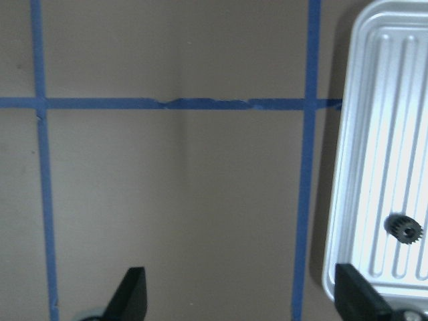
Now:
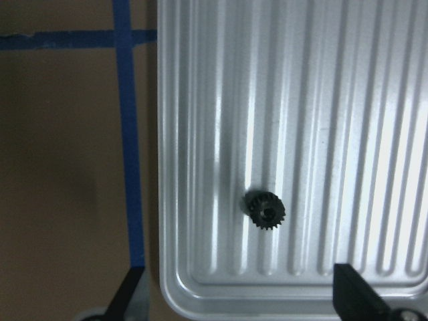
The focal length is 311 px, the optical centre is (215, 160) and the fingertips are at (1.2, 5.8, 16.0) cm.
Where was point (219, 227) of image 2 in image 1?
[365, 240]
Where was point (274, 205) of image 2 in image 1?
[413, 226]
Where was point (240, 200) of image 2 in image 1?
[384, 221]
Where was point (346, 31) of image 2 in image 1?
out of view
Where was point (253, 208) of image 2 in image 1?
[398, 228]
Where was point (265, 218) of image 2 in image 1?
[406, 236]
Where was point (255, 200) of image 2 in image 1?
[398, 222]
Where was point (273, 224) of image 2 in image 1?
[412, 240]
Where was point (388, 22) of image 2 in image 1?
out of view
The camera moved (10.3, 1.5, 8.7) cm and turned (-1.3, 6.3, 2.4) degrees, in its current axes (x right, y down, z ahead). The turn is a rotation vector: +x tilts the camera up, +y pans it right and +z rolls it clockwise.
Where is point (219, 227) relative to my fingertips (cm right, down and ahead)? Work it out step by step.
Match in image 1: (365, 240)
Lens distortion: small
Corrected for the turn = (365, 240) rotated by (1.3, -6.3, -2.4) degrees = (327, 224)
Disparity in x = 327 - 219 = 108 px
Pixels from centre = 327 - 215 = 112 px
Depth = (focal length × move right - pixels from centre × move ahead) / disparity = (311 × 10.3 - 112 × 8.7) / 108 = (3203.3 - 974.4) / 108 = 2228.9 / 108 = 20.6 cm
Right of the camera = (x - centre x) × depth / focal length = (219 - 215) × 20.6 / 311 = 0.3 cm
Down from the camera = (y - centre y) × depth / focal length = (227 - 160) × 20.6 / 311 = 4.4 cm
Offset = (right, down, depth) - fingertips = (0.3, 4.4, 20.6) - (1.2, 5.8, 16.0) = (-0.9, -1.4, 4.6) cm
Would the fingertips close on that exact spot? no
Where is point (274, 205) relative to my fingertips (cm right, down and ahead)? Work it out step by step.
Match in image 1: (413, 226)
Lens distortion: small
Corrected for the turn = (413, 226) rotated by (1.3, -6.3, -2.4) degrees = (369, 208)
Disparity in x = 369 - 274 = 95 px
Pixels from centre = 369 - 215 = 154 px
Depth = (focal length × move right - pixels from centre × move ahead) / disparity = (311 × 10.3 - 154 × 8.7) / 95 = (3203.3 - 1339.8) / 95 = 1863.5 / 95 = 19.6 cm
Right of the camera = (x - centre x) × depth / focal length = (274 - 215) × 19.6 / 311 = 3.7 cm
Down from the camera = (y - centre y) × depth / focal length = (205 - 160) × 19.6 / 311 = 2.8 cm
Offset = (right, down, depth) - fingertips = (3.7, 2.8, 19.6) - (1.2, 5.8, 16.0) = (2.5, -3.0, 3.6) cm
Would the fingertips close on that exact spot? no
